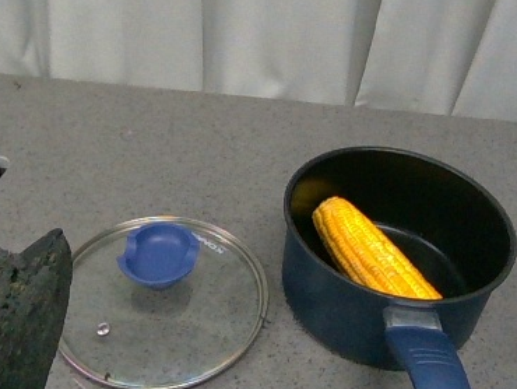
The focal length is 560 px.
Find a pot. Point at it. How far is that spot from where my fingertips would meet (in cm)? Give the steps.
Where the fingertips would meet: pixel (304, 250), depth ≈ 10.2 cm
Pot: pixel (439, 216), depth ≈ 47.8 cm
Forward = object depth - fingertip depth = 47.8 - 10.2 = 37.6 cm
Right of the fingertips ≈ 15.4 cm
Down from the fingertips ≈ 3.9 cm
Straight-line distance = sqrt(forward^2 + right^2 + down^2) = sqrt(37.6^2 + 15.4^2 + 3.9^2) = 40.8 cm
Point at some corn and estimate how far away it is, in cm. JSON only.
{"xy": [368, 258], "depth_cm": 40.7}
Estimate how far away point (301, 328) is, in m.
0.42
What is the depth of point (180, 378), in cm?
38.0
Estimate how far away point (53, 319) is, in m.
0.09
